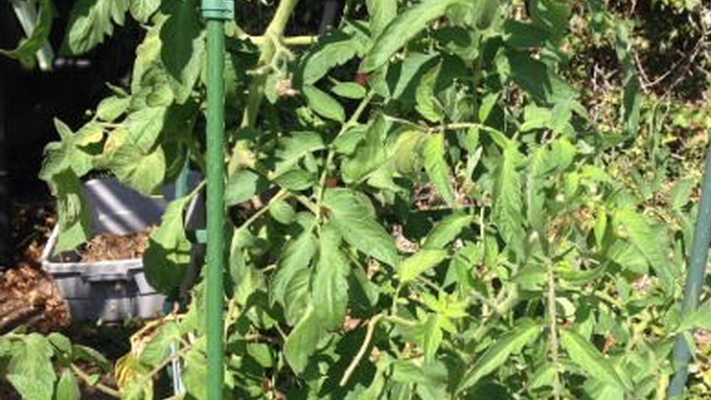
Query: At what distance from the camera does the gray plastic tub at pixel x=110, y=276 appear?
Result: Measured from the camera, the gray plastic tub at pixel x=110, y=276 is 3.104 m away.
